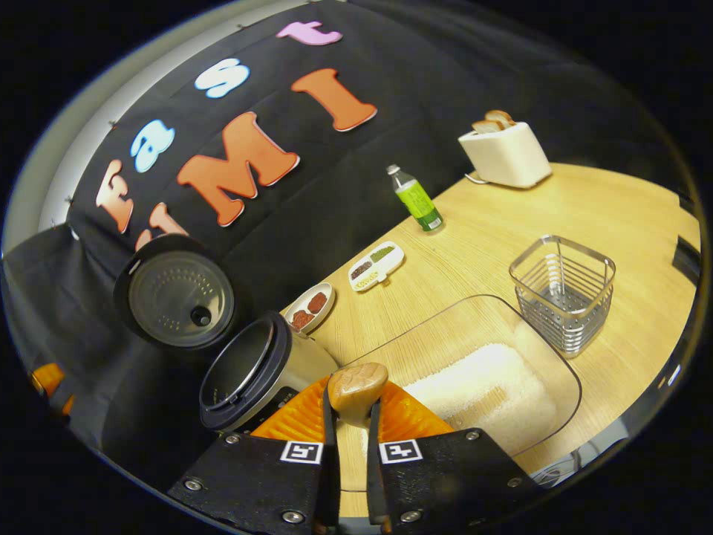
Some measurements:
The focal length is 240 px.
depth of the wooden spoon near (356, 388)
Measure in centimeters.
10.0 cm
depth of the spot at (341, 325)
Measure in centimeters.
52.0 cm
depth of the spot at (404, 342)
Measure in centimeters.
34.9 cm
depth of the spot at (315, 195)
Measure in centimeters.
72.7 cm
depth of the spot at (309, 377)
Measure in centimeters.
25.3 cm
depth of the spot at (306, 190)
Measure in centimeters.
71.6 cm
